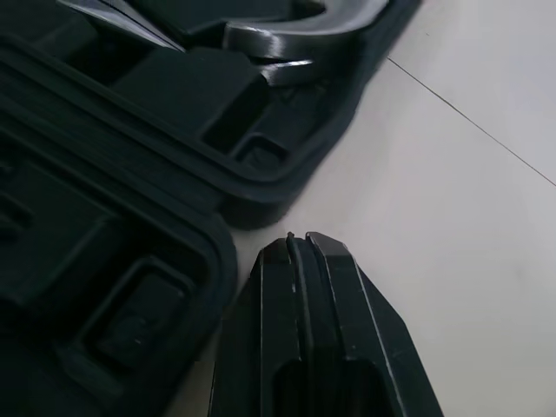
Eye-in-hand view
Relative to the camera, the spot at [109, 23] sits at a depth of 3.7 in.
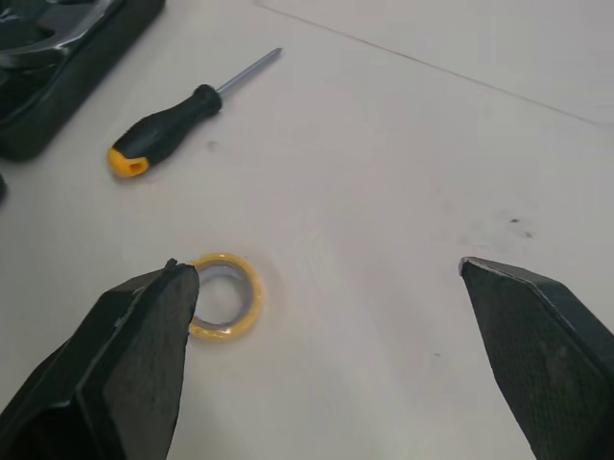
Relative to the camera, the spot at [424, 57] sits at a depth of 10.3 in.
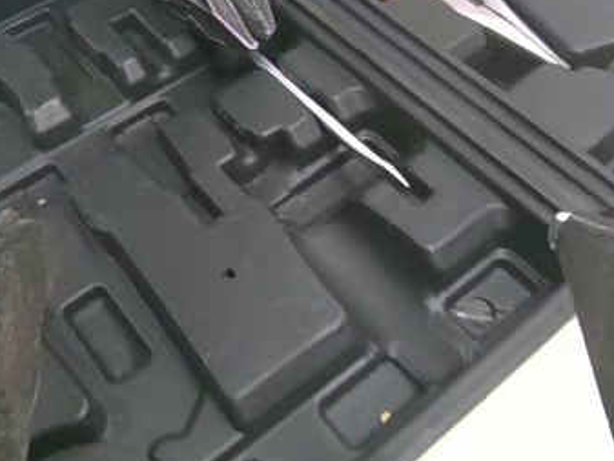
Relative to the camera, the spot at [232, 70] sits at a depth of 9.2 in.
